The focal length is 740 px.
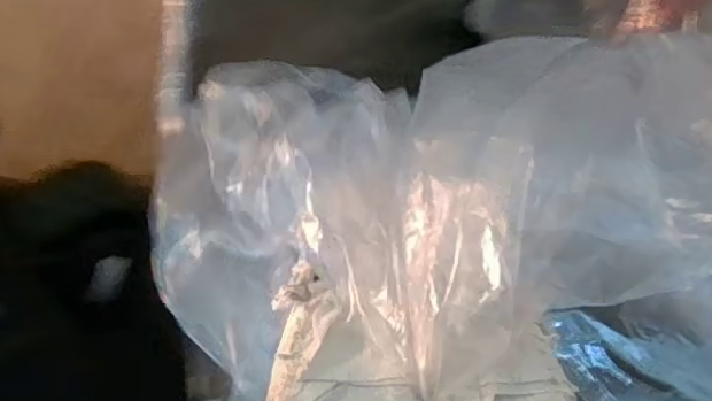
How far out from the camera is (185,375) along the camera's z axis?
61.3cm

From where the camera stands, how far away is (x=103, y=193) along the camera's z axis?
593 mm

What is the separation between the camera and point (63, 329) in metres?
0.470

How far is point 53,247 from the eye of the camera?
0.547 m

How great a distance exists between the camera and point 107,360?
19.98 inches

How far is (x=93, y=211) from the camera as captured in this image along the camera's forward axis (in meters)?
0.581

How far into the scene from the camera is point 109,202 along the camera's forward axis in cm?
59.5

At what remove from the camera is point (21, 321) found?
451mm

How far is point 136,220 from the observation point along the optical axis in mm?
617
